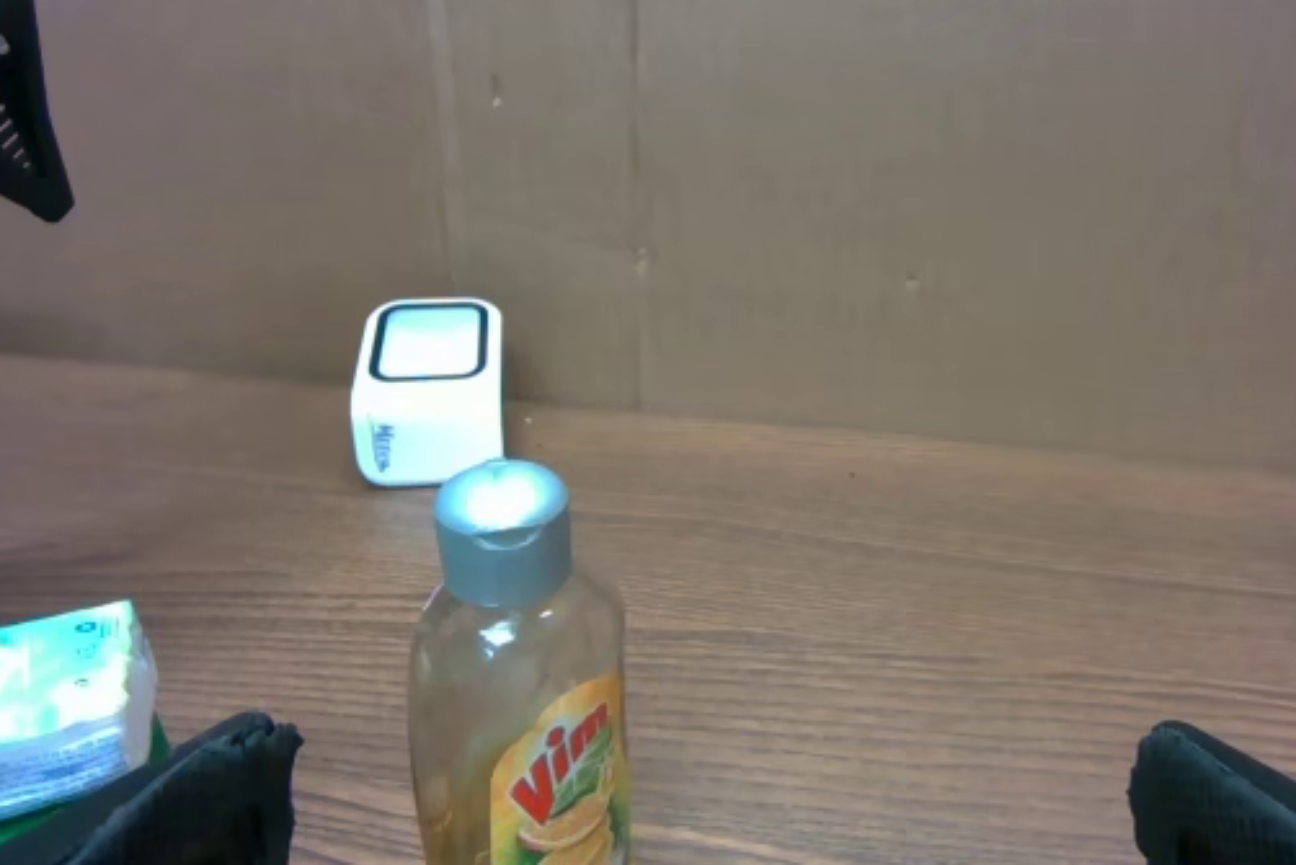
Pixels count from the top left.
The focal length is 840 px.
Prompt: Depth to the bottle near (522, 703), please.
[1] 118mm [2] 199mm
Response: [2]

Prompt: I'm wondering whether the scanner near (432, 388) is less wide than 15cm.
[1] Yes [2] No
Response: [1]

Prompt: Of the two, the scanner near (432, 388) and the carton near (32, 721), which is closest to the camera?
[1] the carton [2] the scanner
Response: [1]

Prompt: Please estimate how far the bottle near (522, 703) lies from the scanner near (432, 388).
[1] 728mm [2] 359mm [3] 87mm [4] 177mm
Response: [2]

